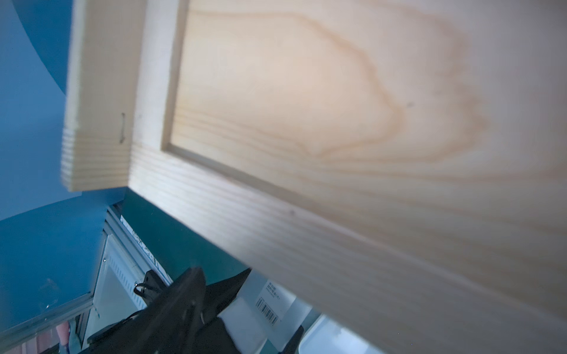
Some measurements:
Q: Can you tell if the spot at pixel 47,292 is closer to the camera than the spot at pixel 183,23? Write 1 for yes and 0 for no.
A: 0
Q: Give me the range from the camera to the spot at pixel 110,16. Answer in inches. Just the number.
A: 3.2
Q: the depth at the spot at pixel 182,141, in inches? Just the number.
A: 3.3
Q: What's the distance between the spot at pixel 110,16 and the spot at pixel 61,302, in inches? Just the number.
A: 31.4
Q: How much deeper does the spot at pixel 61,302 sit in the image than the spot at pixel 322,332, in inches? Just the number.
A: 11.0
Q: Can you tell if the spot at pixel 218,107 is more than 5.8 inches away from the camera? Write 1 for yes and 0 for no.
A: 0
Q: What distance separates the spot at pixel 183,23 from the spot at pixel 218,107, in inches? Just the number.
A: 1.6
